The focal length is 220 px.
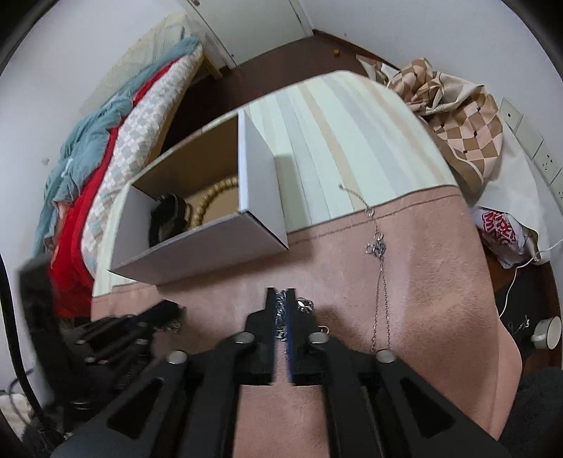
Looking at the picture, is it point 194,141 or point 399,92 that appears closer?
point 194,141

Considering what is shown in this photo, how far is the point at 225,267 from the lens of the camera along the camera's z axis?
19.9 centimetres

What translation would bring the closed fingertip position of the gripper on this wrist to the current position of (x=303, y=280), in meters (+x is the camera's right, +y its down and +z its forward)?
(0.017, -0.004, 0.039)

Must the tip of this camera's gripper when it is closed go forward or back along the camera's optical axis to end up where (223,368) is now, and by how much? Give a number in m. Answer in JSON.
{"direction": "back", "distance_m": 0.069}

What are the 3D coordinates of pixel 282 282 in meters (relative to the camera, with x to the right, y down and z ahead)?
(0.001, 0.035, 0.175)

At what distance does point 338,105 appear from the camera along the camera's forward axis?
0.225m

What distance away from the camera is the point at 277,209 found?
18.3 centimetres

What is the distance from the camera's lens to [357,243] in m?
0.162

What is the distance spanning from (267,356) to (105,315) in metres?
0.364

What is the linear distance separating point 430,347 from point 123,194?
570 mm

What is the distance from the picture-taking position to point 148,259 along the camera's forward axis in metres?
0.161

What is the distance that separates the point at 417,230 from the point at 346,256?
62 mm

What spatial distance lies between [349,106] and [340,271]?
198mm

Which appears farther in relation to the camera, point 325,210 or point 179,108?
point 179,108

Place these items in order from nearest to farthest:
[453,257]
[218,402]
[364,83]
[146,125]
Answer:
[218,402]
[453,257]
[364,83]
[146,125]

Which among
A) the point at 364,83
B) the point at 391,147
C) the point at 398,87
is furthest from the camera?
the point at 398,87

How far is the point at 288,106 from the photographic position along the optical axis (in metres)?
0.261

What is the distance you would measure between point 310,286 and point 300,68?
1.586 meters

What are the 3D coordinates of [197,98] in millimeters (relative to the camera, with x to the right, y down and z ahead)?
(-781, -1320, 1613)

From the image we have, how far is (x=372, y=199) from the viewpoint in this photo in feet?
0.556

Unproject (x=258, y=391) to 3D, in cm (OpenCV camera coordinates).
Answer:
(-1.8, 12.4, 14.5)

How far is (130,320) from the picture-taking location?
0.159 metres

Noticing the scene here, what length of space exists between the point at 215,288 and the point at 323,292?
0.103m

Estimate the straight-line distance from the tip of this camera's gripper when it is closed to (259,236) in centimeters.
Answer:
4.6

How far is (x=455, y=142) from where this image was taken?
38.1cm

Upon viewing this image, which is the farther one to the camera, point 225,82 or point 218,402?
point 225,82

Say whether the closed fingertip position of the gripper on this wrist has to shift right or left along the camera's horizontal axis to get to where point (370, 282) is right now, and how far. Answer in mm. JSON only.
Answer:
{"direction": "right", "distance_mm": 65}
